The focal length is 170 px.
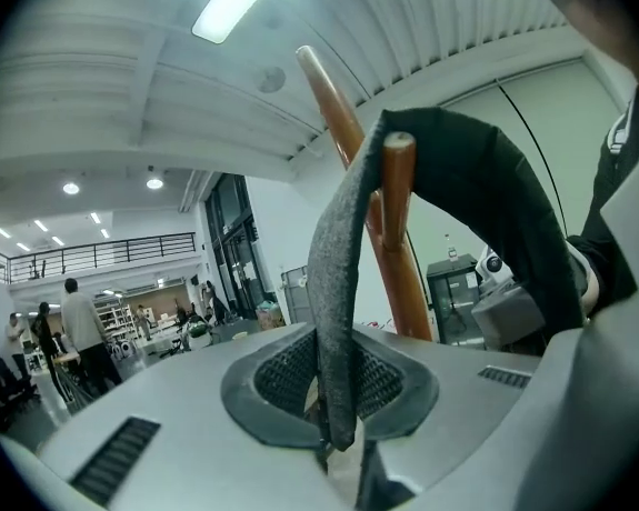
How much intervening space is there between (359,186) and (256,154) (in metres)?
2.268

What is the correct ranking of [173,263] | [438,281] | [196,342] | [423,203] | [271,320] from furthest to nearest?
[173,263]
[271,320]
[196,342]
[423,203]
[438,281]

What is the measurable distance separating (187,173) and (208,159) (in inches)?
161.01

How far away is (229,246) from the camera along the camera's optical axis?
15.498ft

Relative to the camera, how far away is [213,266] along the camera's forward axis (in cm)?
512.9

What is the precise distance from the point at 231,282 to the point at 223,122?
457.3 cm

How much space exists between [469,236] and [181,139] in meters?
3.062

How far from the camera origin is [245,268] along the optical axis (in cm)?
437.6

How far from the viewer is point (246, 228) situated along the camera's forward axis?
3.982 meters

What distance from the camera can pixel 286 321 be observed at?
3.046 meters

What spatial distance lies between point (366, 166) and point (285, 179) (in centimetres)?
252.3

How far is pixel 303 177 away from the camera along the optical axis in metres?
2.286

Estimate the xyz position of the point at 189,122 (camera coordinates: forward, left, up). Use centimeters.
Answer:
(103.8, 120.4, 117.9)

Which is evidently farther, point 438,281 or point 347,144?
point 438,281

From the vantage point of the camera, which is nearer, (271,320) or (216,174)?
(271,320)

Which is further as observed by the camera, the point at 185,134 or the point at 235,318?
the point at 235,318

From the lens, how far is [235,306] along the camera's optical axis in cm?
512.2

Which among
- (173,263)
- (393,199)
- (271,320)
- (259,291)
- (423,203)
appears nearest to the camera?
(393,199)

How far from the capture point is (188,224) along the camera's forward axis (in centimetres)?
514.4

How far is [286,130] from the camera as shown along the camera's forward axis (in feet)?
5.372

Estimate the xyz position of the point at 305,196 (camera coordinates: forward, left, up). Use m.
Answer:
(2.339, 0.214, 0.863)

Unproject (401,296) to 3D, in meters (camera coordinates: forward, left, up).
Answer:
(0.135, -0.071, -0.036)
